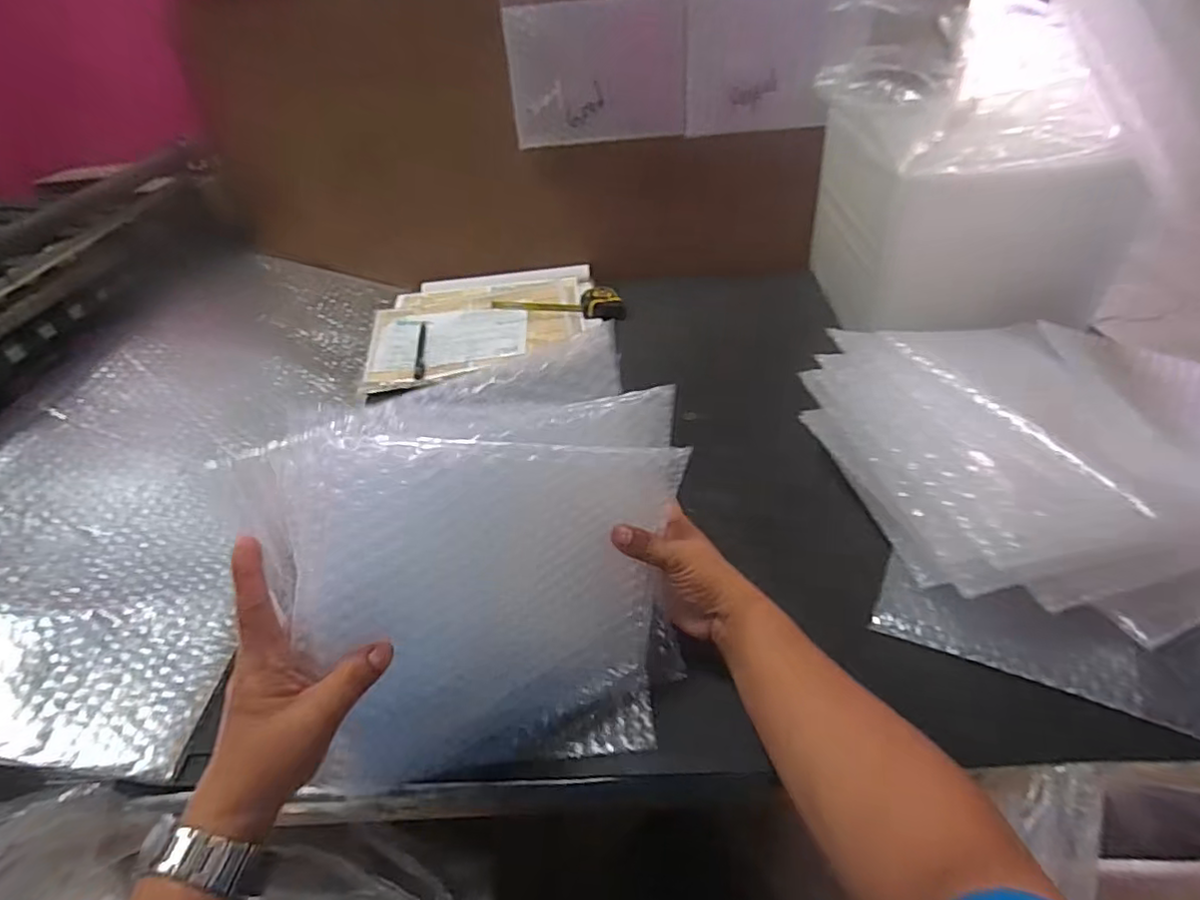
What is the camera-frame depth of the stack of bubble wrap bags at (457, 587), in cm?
40.3
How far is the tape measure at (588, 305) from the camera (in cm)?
95.7
